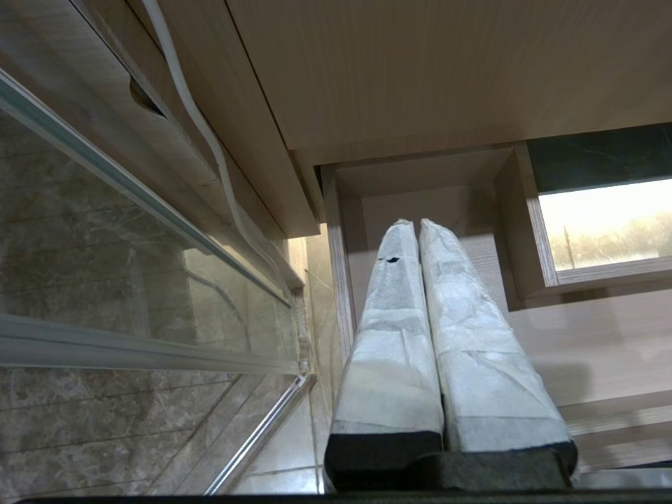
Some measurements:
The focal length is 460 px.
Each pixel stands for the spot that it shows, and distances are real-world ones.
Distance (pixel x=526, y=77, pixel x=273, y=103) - 23.0 cm
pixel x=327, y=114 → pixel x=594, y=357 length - 52.4 cm
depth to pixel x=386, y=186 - 68.8 cm
